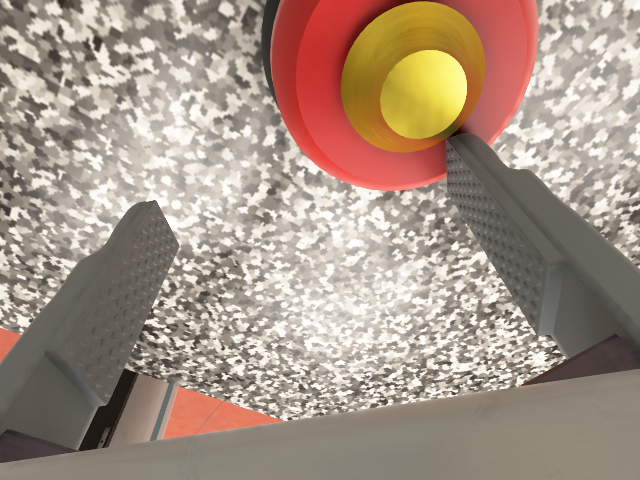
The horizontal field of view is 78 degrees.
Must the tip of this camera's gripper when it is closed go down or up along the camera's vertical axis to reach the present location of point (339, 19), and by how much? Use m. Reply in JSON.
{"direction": "up", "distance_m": 0.048}

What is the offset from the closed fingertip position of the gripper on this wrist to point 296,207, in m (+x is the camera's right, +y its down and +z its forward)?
(-0.007, -0.002, 0.075)

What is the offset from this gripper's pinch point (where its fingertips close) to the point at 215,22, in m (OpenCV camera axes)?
(-0.038, -0.077, 0.023)

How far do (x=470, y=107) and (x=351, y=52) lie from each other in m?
0.041

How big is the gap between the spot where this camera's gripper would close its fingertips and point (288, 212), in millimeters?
78

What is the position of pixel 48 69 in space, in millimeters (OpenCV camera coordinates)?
(-122, -77, 177)

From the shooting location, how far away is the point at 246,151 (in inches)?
7.92

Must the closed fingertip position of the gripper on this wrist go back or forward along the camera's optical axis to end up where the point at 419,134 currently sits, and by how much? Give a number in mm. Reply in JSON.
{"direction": "back", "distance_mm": 29}

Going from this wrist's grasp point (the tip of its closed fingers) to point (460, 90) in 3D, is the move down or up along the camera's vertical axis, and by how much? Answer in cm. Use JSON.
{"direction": "up", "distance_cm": 2.5}

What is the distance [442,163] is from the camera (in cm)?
14.1

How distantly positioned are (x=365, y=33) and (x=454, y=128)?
0.041 metres

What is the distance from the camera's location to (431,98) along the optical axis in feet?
0.361

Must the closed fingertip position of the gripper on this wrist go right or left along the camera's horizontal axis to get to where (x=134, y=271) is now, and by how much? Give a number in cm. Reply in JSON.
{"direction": "left", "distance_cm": 5.1}

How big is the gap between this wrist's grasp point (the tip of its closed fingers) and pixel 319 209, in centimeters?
7.7

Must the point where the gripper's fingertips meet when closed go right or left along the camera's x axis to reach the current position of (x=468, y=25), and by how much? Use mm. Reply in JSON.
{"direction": "right", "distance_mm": 49}

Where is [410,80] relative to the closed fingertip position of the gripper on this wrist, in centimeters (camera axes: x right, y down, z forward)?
(3.1, -2.7, -3.8)

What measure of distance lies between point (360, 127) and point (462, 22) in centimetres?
4.0

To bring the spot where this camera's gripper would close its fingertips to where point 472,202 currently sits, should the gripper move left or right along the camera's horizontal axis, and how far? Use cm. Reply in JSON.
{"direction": "right", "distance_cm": 5.1}

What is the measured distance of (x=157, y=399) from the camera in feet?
2.674

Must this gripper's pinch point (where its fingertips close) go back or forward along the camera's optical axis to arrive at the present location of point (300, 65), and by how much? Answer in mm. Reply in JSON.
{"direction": "back", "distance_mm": 24}
